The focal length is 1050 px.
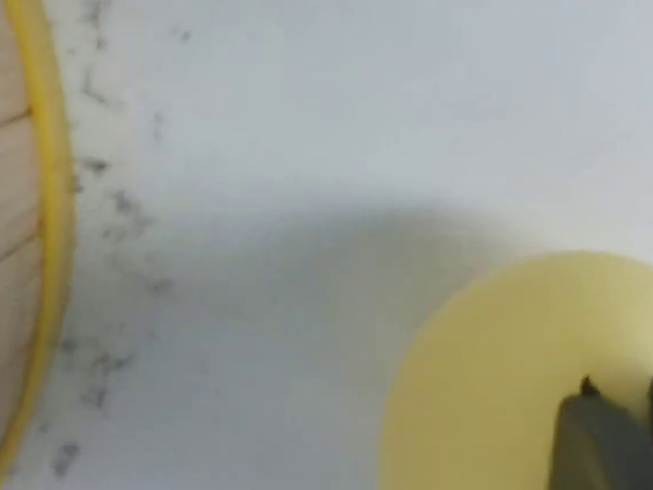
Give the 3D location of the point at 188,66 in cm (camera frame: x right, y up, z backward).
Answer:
(-2.1, 2.7, -16.0)

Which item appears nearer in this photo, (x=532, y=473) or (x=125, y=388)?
(x=532, y=473)

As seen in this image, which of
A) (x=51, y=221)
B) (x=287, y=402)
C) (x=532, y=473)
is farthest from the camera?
(x=287, y=402)

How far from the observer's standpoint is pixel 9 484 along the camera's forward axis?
181 mm

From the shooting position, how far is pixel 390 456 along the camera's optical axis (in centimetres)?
13.9

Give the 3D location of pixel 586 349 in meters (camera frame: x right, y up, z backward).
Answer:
(0.032, -0.013, -0.134)

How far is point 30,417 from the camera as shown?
0.572 feet

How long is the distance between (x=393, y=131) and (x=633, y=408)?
0.054m

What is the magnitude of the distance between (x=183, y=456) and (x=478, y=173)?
6.9 centimetres

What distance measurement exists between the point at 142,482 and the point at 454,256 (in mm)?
66

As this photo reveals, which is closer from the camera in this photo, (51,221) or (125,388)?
(51,221)

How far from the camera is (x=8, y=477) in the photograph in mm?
181

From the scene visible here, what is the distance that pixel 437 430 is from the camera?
137mm

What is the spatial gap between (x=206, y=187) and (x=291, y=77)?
0.022 m

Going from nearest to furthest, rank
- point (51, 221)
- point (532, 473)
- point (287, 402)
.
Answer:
1. point (532, 473)
2. point (51, 221)
3. point (287, 402)

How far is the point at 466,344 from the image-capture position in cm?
13.8

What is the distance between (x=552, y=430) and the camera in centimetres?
13.3

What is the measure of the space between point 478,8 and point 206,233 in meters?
0.054

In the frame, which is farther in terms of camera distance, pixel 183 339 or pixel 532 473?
pixel 183 339

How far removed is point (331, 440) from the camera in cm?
17.7

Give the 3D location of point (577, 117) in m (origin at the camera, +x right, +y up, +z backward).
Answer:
(0.037, 0.019, -0.160)

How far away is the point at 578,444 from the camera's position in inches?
4.33
